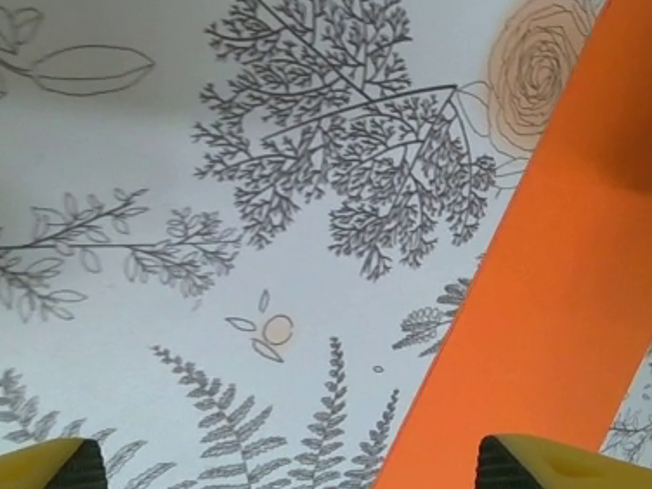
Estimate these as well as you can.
(1) Along the approach direction, how far must the gripper still advance to reach the sheet at pixel (585, 286)?
a) 220 mm
b) 103 mm
Solution: b
(2) By how much, and which way, is the sheet at pixel (585, 286) off to the side of the gripper?
a) 89 mm to the left
b) 89 mm to the right
Solution: b
